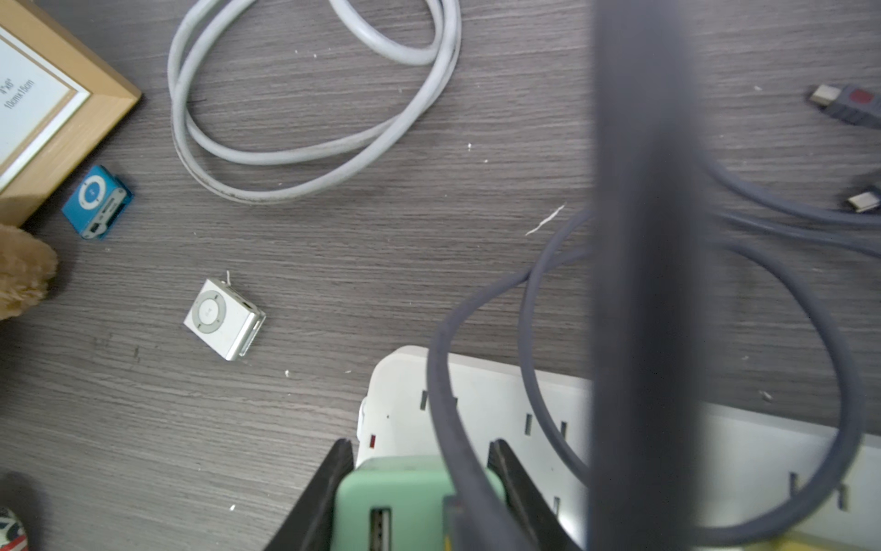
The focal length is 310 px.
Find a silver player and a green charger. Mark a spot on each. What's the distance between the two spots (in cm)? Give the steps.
Silver player: at (221, 318), depth ≈ 16.8 cm
Green charger: at (410, 501), depth ≈ 6.8 cm
Gap across the image ≈ 11.0 cm
Depth gap = 16.8 − 6.8 = 10.0 cm
Distance = √(gap across the image² + depth gap²) = √(11.0² + 10.0²) = 14.9 cm
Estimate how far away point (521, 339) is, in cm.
14.3
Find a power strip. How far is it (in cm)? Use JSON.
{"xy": [738, 453], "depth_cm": 10.7}
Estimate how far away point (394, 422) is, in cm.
13.0
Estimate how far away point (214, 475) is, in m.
0.168
